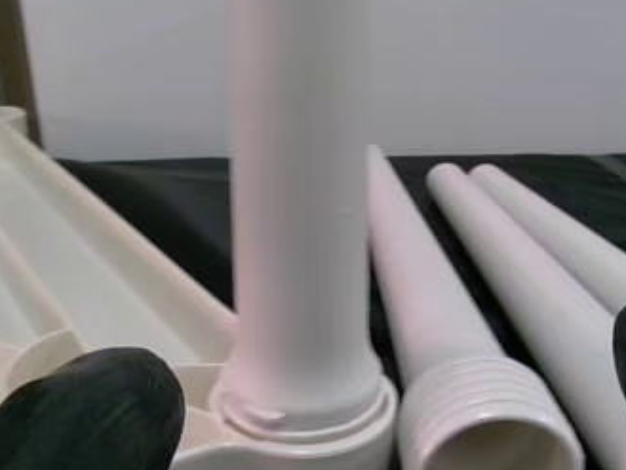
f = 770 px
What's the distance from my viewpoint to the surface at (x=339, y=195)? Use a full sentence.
In this image, the depth of the surface at (x=339, y=195) is roughly 19.0 cm.
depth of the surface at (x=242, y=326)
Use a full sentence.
The distance from the camera to the surface at (x=242, y=326) comes out to 21.0 cm.
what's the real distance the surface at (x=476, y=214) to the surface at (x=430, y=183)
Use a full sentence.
The estimated distance from the surface at (x=430, y=183) to the surface at (x=476, y=214) is 9.7 cm.
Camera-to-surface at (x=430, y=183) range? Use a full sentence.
From the viewpoint of this photo, the surface at (x=430, y=183) is 51.0 cm away.
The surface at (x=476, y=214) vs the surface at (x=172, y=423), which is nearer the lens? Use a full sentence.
Depth-wise, of the surface at (x=476, y=214) and the surface at (x=172, y=423), the nearer is the surface at (x=172, y=423).
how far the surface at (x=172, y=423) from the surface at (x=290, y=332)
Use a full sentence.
In the real scene, the surface at (x=172, y=423) and the surface at (x=290, y=332) are separated by 10.4 cm, point to point.
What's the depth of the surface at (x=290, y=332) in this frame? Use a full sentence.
Along the camera's viewing axis, the surface at (x=290, y=332) is 19.9 cm out.
